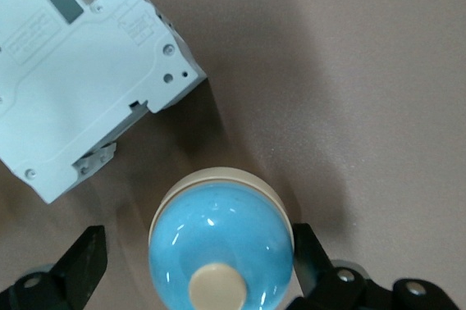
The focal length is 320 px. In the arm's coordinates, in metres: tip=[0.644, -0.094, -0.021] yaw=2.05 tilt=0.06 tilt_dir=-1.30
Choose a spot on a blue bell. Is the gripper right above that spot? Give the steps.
Blue bell: at (220, 246)
Spot straight below the gripper: (199, 229)
Error right in the picture: about 0.013 m
Error up in the picture: about 0.019 m (as if seen from straight overhead; perspective puts the point's pixel below the landing spot)
Picture right, in the arm's axes = (cos(yaw), sin(yaw)) = (cos(2.05), sin(2.05)) = (-0.461, 0.887)
Picture up, in the arm's axes = (-sin(yaw), cos(yaw)) = (-0.887, -0.461)
Move = error right * picture right + error up * picture up = 0.013 * (-0.461, 0.887) + 0.019 * (-0.887, -0.461) = (-0.023, 0.003) m
Target = tip + move = (0.644, -0.094) + (-0.023, 0.003) = (0.621, -0.091) m
Length of the move = sqrt((-0.023)^2 + 0.003^2) = 0.023 m
Lined up (within 0.02 m)? 0.023 >= 0.02, so no
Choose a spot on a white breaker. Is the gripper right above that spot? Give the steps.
White breaker: at (70, 73)
Spot straight below the gripper: (199, 229)
Error right in the picture: about -0.037 m
Error up in the picture: about 0.080 m
Picture right, in the arm's axes = (cos(yaw), sin(yaw)) = (cos(2.05), sin(2.05)) = (-0.461, 0.887)
Picture up, in the arm's axes = (-sin(yaw), cos(yaw)) = (-0.887, -0.461)
Move = error right * picture right + error up * picture up = -0.037 * (-0.461, 0.887) + 0.080 * (-0.887, -0.461) = (-0.054, -0.070) m
Target = tip + move = (0.644, -0.094) + (-0.054, -0.070) = (0.590, -0.164) m
Length of the move = sqrt((-0.054)^2 + (-0.070)^2) = 0.088 m
Lined up (within 0.02 m)? 0.088 >= 0.02, so no
